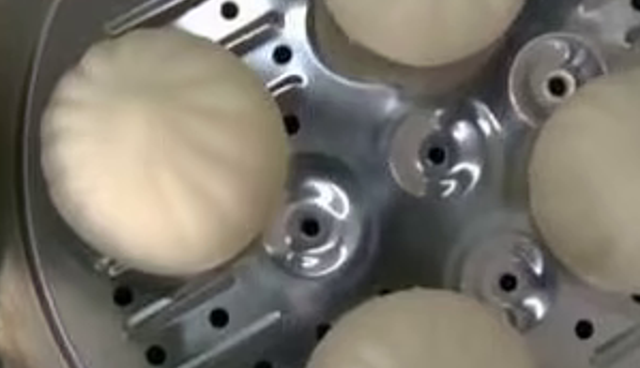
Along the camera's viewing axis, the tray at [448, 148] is 25 cm out.
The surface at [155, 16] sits 26 cm from the camera.
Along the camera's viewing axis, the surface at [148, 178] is 21 cm out.
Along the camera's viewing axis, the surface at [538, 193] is 24 cm out.
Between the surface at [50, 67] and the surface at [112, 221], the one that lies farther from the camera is the surface at [50, 67].
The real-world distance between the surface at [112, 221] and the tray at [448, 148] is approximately 12 cm.
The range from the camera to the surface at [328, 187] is 25 cm.
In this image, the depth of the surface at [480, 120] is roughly 26 cm.
